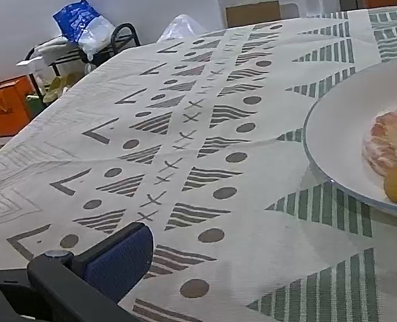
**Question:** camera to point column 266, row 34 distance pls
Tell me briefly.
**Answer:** About 24.0 inches.

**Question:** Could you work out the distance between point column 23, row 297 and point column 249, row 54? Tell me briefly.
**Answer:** They're about 20.2 inches apart.

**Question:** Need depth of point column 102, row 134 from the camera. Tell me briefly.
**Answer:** 19.2 inches from the camera.

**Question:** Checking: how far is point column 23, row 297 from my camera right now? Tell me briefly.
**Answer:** Its depth is about 3.5 inches.

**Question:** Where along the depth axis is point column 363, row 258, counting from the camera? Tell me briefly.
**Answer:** Close to 9.5 inches.

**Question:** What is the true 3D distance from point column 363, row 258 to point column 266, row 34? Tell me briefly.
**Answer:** Straight line: 17.4 inches.

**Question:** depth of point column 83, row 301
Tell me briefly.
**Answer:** I'd estimate 3.0 inches.

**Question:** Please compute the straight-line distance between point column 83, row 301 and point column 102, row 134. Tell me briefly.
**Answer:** Somewhere around 16.7 inches.

